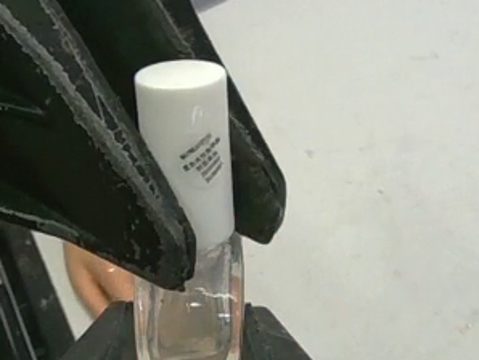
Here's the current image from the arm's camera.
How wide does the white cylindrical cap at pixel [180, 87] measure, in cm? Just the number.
1.3
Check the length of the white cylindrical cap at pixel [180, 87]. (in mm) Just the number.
27
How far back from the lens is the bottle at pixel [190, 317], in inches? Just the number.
5.1
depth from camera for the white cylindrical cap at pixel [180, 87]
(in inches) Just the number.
4.4
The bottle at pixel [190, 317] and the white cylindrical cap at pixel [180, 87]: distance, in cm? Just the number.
4.3
